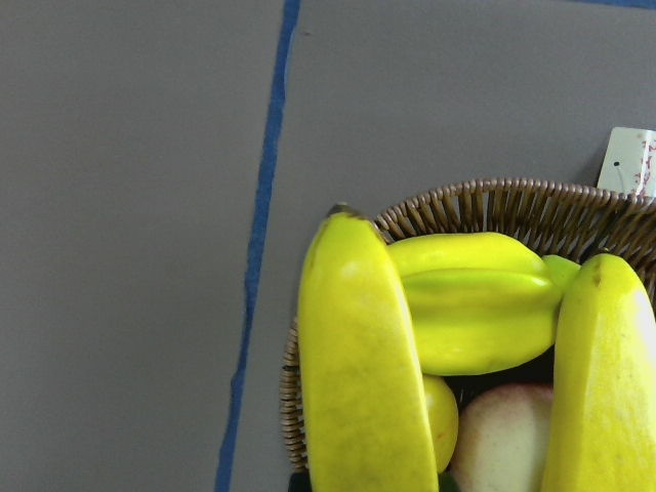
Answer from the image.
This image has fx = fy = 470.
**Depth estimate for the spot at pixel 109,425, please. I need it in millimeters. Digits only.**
320

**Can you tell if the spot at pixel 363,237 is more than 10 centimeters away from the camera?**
yes

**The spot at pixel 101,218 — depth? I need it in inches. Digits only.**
12.2

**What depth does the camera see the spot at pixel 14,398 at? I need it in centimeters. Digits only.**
32.8

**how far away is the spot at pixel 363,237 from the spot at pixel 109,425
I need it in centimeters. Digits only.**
26.9

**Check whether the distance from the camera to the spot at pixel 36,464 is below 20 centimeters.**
no

